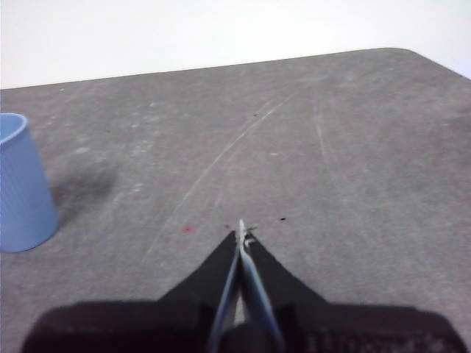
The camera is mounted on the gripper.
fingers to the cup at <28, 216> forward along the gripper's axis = 14.0 cm
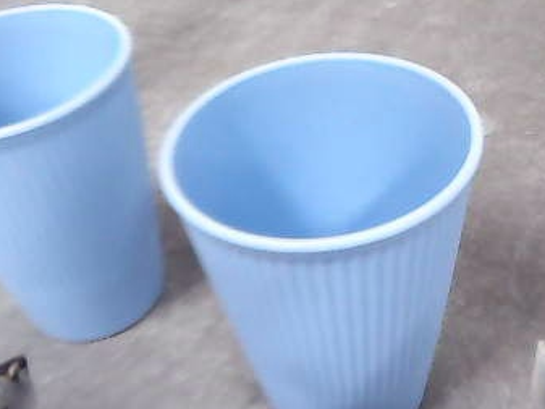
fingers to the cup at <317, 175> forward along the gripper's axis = 11.2 cm
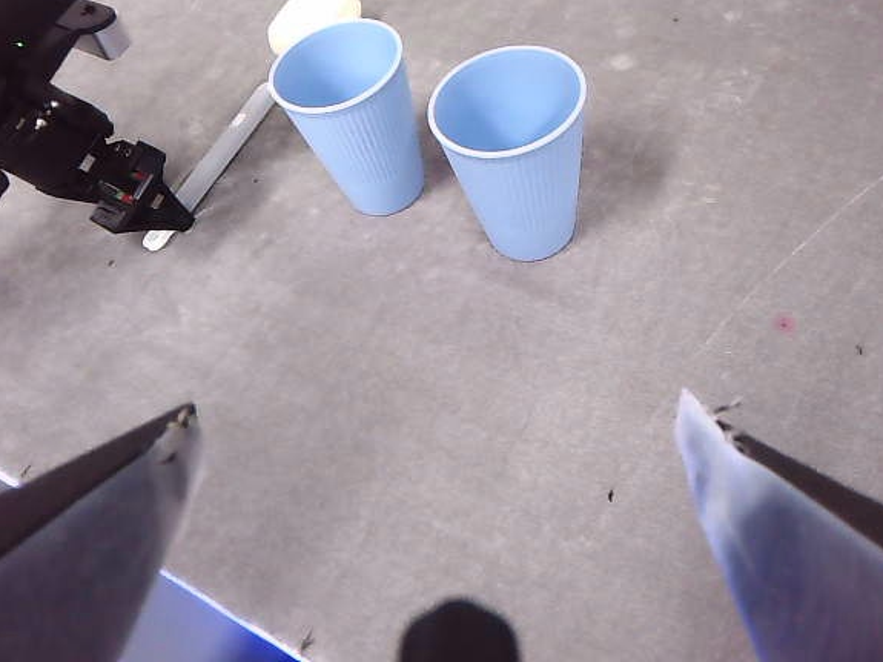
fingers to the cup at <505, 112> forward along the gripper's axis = 30.0 cm
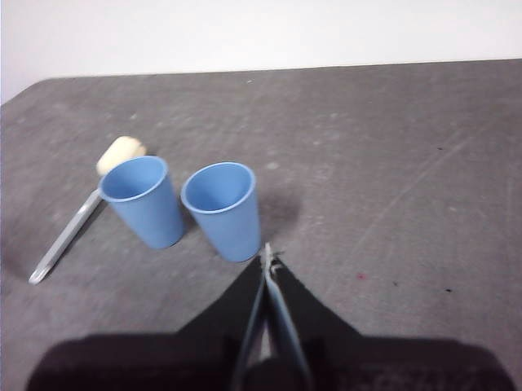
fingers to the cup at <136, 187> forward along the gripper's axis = 33.5 cm
